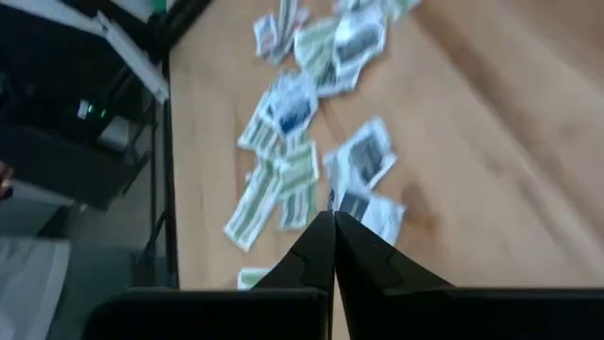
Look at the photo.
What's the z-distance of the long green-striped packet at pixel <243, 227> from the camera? 271 millimeters
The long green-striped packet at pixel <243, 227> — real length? 77 millimeters
